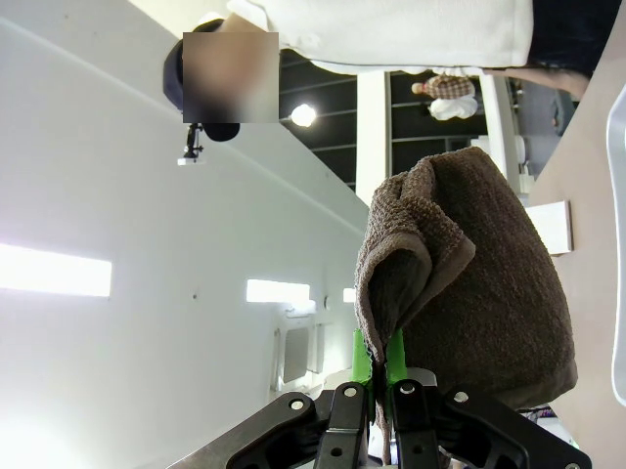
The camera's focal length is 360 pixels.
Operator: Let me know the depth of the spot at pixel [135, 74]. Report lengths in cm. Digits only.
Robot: 164.4
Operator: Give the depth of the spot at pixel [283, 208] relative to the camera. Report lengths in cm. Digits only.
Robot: 316.3
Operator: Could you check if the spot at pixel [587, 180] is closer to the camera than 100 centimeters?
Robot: yes
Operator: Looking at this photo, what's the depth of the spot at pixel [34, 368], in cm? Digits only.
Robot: 114.3
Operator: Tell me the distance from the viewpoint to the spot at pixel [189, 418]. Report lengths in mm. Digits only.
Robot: 1999
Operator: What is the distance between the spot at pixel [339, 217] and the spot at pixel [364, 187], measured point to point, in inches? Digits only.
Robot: 78.3
